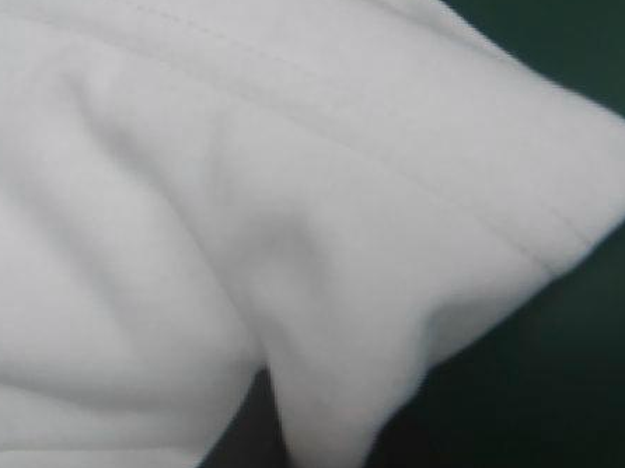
**What's the spatial distance between pixel (153, 401) and pixel (580, 366)? I need it in metres.**
0.073

**What's the distance from my viewpoint to pixel (498, 147)? I need it in metres.**
0.105

**Give me the range from the camera to pixel (516, 44). I need it in metres.**
0.111

**need distance pixel (296, 189) to pixel (498, 147)
I need it in metres.**
0.032

